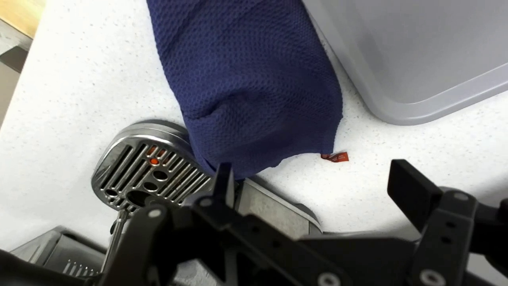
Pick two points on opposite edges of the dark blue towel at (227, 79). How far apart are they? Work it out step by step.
Physical size ≈ 14.8 cm
Edge pixels: (175, 95), (324, 51)
Size in the image = √((324 - 175)² + (95 - 51)²) = 155 px
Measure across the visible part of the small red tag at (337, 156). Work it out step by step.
Physical size ≈ 3.2 cm
Edge pixels: (323, 158), (348, 156)
Size in the image = √((348 - 323)² + (158 - 156)²) = 25 px
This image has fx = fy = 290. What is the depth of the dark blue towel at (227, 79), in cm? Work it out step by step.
Depth = focal length × physical size / size in the image = 290 × 14.8 / 155 = 27.7 cm
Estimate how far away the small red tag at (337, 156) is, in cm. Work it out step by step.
Depth = focal length × physical size / size in the image = 290 × 3.2 / 25 = 37.1 cm
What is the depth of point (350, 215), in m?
0.461
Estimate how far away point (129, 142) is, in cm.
36.1
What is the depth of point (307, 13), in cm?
26.2
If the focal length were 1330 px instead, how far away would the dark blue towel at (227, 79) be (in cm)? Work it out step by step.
Depth = focal length × physical size / size in the image = 1330 × 14.8 / 155 = 127.0 cm
